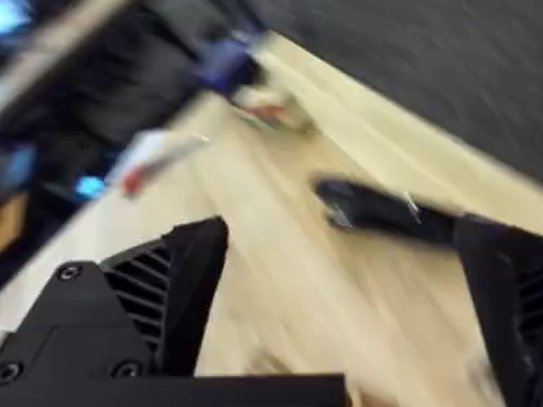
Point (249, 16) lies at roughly 230 cm from the camera.
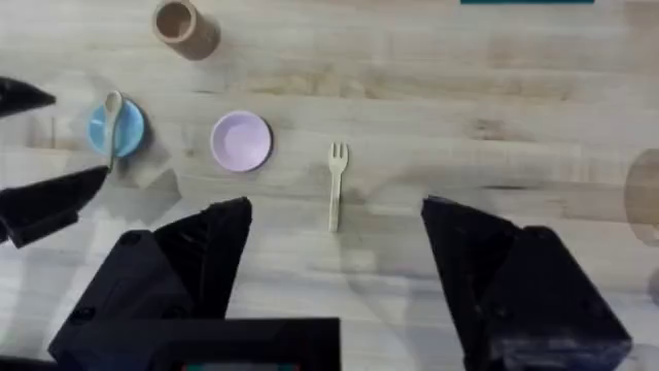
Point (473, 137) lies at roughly 47 cm from the camera.
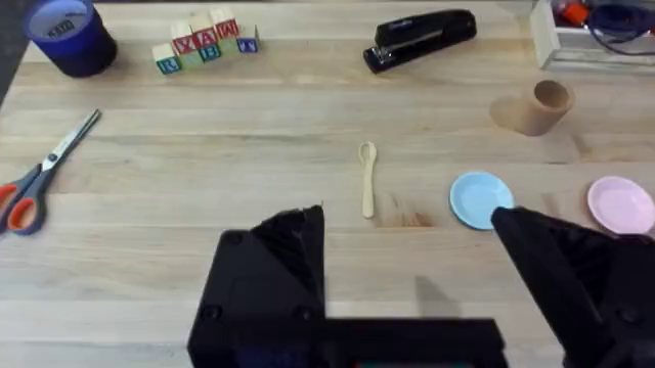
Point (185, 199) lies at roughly 49 cm from the camera.
